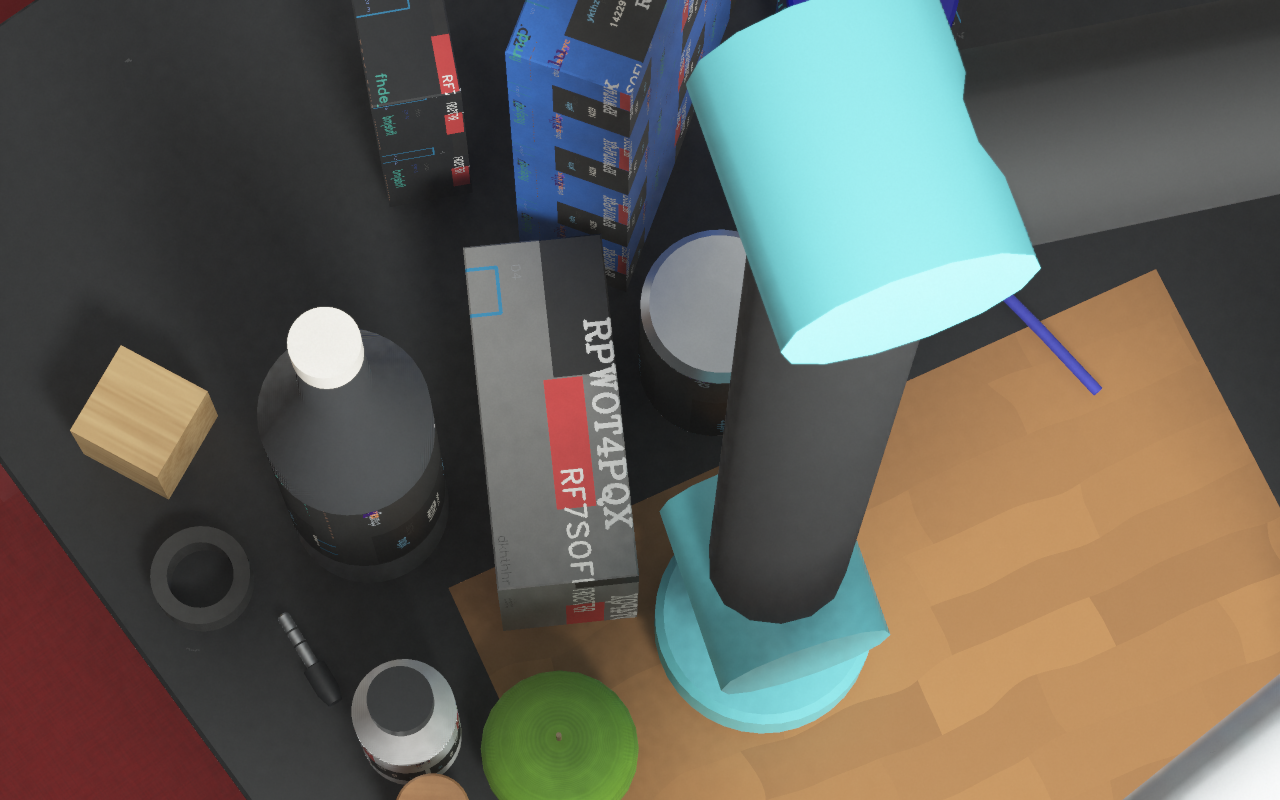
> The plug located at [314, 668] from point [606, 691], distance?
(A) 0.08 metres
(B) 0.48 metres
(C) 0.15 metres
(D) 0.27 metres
C
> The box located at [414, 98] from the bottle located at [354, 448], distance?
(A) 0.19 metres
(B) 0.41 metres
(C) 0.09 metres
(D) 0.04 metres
A
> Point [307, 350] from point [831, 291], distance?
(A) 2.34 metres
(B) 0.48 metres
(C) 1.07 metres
B
